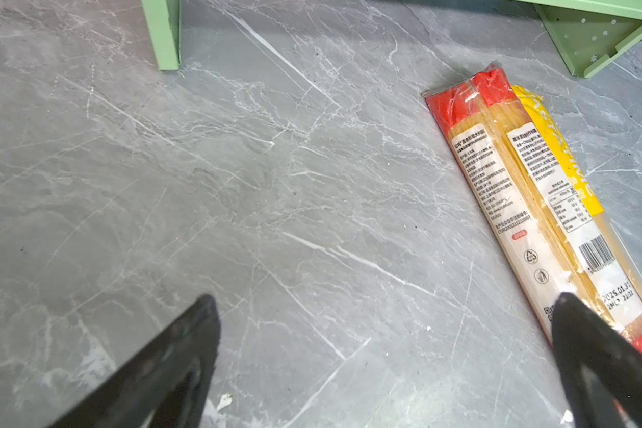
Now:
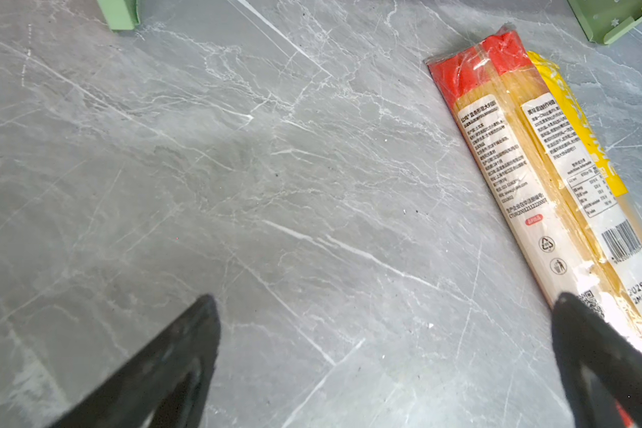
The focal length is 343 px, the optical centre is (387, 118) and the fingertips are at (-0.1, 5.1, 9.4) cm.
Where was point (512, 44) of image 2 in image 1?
[499, 79]
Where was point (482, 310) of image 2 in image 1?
[474, 316]
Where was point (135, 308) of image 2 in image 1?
[178, 305]
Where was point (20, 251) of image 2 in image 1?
[86, 255]
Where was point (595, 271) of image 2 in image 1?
[574, 280]
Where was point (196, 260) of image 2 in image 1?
[228, 266]
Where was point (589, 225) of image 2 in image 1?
[567, 239]
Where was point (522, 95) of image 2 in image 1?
[508, 124]
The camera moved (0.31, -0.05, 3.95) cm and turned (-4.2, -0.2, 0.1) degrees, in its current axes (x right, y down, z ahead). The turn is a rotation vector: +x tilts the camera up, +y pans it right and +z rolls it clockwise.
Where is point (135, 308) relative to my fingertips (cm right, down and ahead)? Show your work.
Match in image 1: (178, 305)
Lens distortion: small
With the camera's turn undone = (178, 305) rotated by (4.2, 0.2, -0.1) degrees = (187, 274)
Shift in x = 187 - 135 = 52 px
Pixels from centre = 187 - 387 = -200 px
Depth = (focal length * move right - pixels from centre * move ahead) / shift = (343 * 0.31 - (-200) * 3.95) / 52 = (106.33 - (-790)) / 52 = 896.33 / 52 = 17.2 cm
Right of the camera: about -12.6 cm
Down from the camera: about 8.9 cm
From the fingertips = (right, down, depth) - fingertips = (-12.6, 8.9, 17.2) - (-0.1, 5.1, 9.4) = (-12.5, 3.8, 7.8) cm
Is that point where the fingertips would close? no
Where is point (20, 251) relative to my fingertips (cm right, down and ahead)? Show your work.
Match in image 1: (86, 255)
Lens distortion: small
With the camera's turn undone = (86, 255) rotated by (4.2, 0.2, -0.1) degrees = (96, 227)
Shift in x = 96 - 20 = 76 px
Pixels from centre = 96 - 387 = -291 px
Depth = (focal length * move right - pixels from centre * move ahead) / shift = (343 * 0.31 - (-291) * 3.95) / 76 = (106.33 - (-1149.45)) / 76 = 1255.78 / 76 = 16.5 cm
Right of the camera: about -17.7 cm
Down from the camera: about 6.1 cm
From the fingertips = (right, down, depth) - fingertips = (-17.7, 6.1, 16.5) - (-0.1, 5.1, 9.4) = (-17.6, 1.0, 7.1) cm
Is that point where the fingertips would close? no
